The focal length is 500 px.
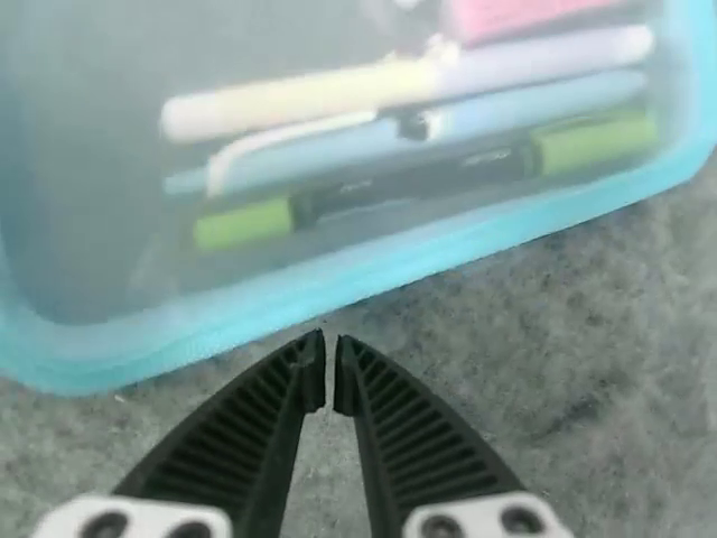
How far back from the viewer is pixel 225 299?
14.4 cm

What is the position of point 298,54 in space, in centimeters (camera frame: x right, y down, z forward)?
(-2.1, -6.5, 15.2)

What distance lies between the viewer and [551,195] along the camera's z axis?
16.8 cm

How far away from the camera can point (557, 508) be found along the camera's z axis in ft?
0.577

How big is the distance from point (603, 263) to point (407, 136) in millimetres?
79

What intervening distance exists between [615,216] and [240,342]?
5.08 inches

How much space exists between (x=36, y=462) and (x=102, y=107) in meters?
0.105

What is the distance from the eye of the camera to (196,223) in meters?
0.144

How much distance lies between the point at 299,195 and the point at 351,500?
0.326 ft

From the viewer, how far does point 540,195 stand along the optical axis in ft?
0.548

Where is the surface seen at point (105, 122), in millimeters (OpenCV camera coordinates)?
(-75, -42, 145)

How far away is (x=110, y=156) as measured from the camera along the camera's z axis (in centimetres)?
14.5

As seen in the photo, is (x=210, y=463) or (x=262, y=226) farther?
(x=262, y=226)

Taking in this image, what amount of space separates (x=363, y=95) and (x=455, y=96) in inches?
1.14

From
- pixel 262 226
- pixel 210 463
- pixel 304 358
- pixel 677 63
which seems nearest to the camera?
pixel 210 463

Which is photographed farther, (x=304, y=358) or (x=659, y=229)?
(x=659, y=229)

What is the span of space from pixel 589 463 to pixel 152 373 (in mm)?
148

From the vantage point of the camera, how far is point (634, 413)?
177 mm

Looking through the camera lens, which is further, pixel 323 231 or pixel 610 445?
pixel 610 445

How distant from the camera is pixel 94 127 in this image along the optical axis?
14.4cm

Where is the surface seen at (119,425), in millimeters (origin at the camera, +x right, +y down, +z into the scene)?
(-74, 46, 151)

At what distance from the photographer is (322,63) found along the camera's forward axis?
15.4 centimetres

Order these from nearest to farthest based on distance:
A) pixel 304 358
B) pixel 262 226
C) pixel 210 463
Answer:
pixel 210 463 → pixel 304 358 → pixel 262 226
